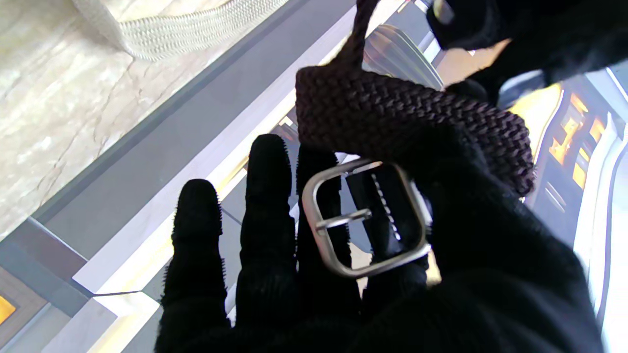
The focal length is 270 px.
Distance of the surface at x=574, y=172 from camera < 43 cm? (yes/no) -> no
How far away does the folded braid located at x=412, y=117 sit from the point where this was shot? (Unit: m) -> 0.089 m
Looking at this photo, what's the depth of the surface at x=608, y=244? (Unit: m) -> 0.668 m
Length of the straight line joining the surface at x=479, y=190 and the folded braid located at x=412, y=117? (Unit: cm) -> 3.4 cm
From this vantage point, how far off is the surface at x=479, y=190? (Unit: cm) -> 6.5 cm
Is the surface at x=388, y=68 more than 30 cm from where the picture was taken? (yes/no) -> yes
